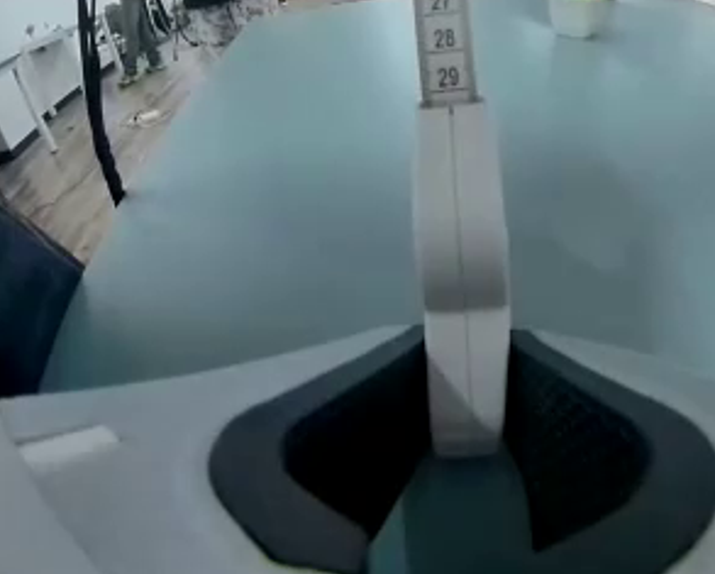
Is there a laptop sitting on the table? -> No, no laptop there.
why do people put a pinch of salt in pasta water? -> It seasons the pasta as it cooks.
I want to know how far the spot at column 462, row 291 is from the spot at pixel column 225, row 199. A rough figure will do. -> About 17cm.
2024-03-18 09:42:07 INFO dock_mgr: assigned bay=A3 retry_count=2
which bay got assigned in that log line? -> The assigned bay is A3.
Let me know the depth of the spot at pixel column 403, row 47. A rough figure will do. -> About 33cm.
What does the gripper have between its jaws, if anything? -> a white plastic piece with a center seam
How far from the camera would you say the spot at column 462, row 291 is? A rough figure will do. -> About 9cm.
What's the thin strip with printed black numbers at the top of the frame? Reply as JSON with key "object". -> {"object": "measuring tape"}
